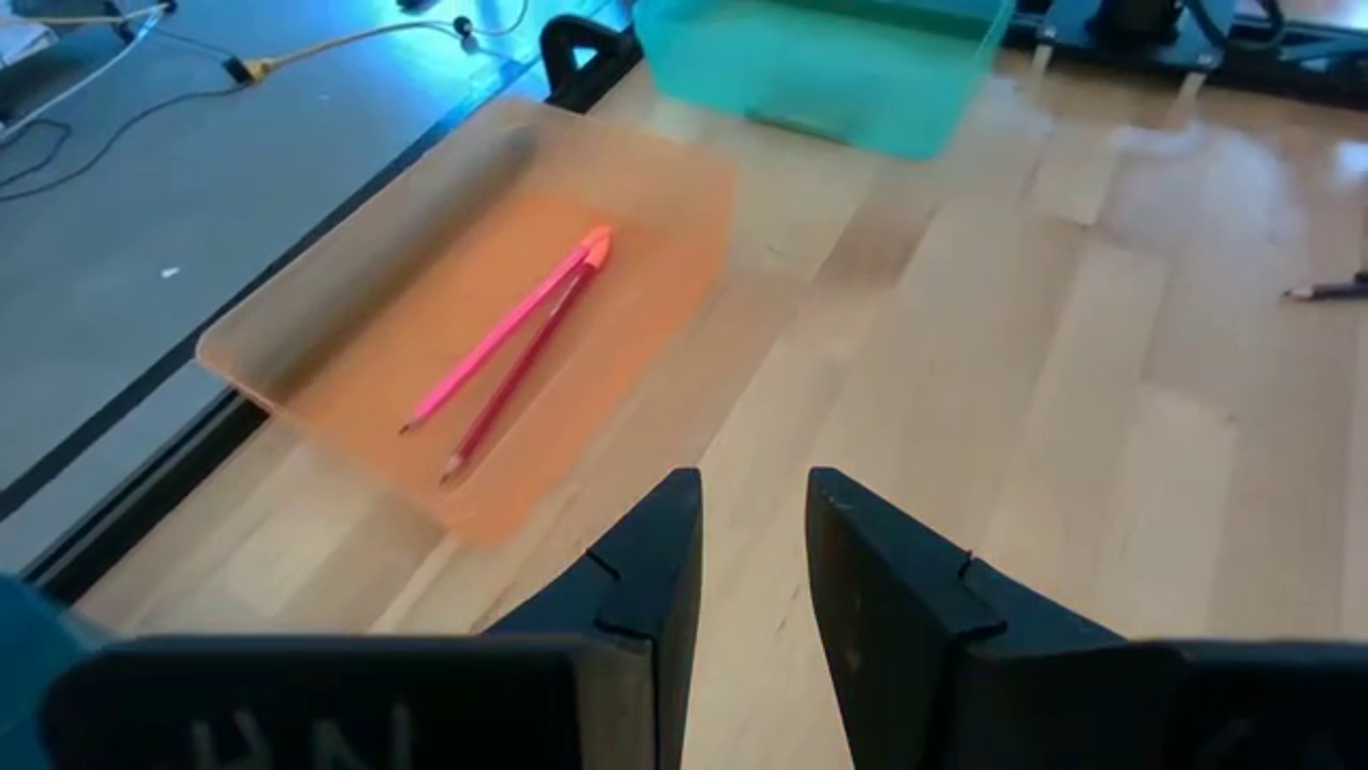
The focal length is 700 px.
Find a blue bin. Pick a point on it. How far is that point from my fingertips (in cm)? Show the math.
Where the fingertips would meet: pixel (754, 513), depth ~ 11.0 cm
Blue bin: pixel (858, 71), depth ~ 47.2 cm
Ahead = object depth - fingertip depth = 47.2 - 11.0 = 36.2 cm
Right of the fingertips ~ 10.5 cm
Down from the fingertips ~ -23.8 cm
Straight-line distance = sqrt(ahead**2 + right**2 + down**2) = sqrt(36.2**2 + 10.5**2 + (-23.8)**2) = 44.6 cm
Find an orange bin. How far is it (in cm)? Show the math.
Location: (334, 345)
Edges: (343, 456), (607, 125)
Size in the image = sqrt((607 - 343)**2 + (456 - 125)**2) = 423 px
Actual size ~ 25.5 cm
Depth = focal length * actual size / size in the image = 700 * 25.5 / 423 = 42.2 cm
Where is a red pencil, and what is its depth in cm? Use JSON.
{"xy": [591, 264], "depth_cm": 44.8}
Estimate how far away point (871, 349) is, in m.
0.399
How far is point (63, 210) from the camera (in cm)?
208.7
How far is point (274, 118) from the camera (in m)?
2.324
